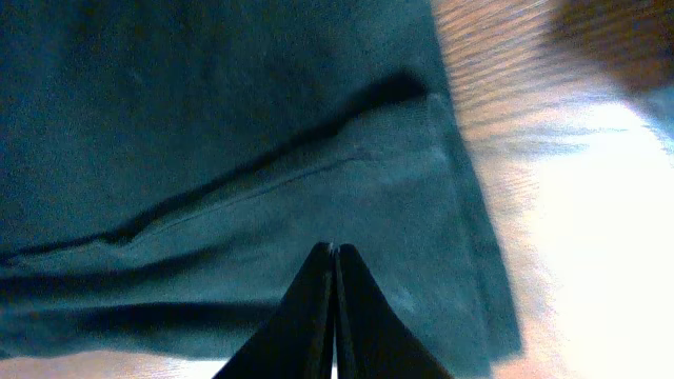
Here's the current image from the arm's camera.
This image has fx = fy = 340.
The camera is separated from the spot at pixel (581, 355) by 13.0 cm.
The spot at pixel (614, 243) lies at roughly 11.2 cm from the camera.
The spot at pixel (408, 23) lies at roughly 10.7 cm from the camera.
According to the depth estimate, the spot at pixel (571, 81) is 9.9 cm from the camera.
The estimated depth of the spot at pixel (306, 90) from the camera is 13.0 cm.
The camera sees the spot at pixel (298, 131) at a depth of 13.7 cm.
